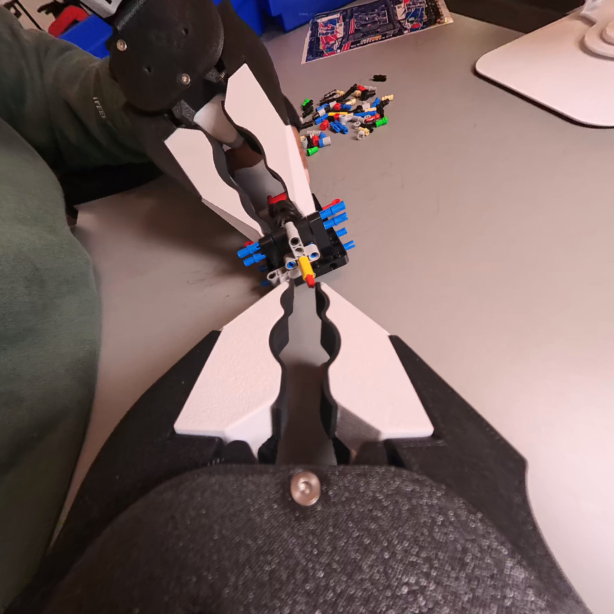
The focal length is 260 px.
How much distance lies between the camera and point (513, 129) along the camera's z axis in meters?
0.22

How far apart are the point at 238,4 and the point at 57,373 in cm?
58.5

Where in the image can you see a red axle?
(311,281)

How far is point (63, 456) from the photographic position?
16.9cm

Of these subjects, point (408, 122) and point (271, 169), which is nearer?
point (271, 169)

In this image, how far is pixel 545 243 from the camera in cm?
16.6

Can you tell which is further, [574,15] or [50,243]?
[574,15]

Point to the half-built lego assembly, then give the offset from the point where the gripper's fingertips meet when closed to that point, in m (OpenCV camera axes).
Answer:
(300, 246), offset (-0.004, -0.022, 0.002)

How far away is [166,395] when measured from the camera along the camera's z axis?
0.235 feet

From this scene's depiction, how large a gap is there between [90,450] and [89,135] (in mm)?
309

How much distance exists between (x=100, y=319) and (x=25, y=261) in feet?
0.21

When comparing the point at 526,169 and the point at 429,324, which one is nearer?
the point at 429,324

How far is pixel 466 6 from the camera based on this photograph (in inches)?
13.54

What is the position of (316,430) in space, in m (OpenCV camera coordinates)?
(0.005, 0.070, 0.146)

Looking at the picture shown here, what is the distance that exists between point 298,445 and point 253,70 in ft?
0.71

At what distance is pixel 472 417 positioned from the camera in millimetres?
67

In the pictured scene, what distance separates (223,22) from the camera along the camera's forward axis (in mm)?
146

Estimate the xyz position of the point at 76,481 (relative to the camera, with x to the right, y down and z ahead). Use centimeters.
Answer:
(-14.8, 11.2, 16.5)

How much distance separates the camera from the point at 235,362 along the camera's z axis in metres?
0.08
